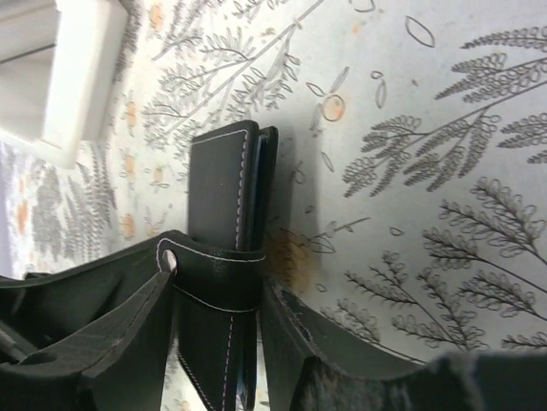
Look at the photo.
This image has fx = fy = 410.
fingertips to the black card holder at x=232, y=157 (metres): 0.05
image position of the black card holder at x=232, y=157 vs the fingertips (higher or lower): higher
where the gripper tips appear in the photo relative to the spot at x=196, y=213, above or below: below
